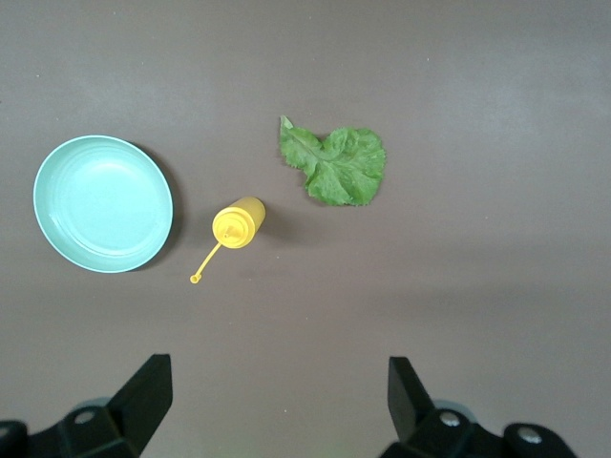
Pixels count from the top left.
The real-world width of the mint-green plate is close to 19.8 cm.
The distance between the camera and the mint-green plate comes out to 54.3 cm.
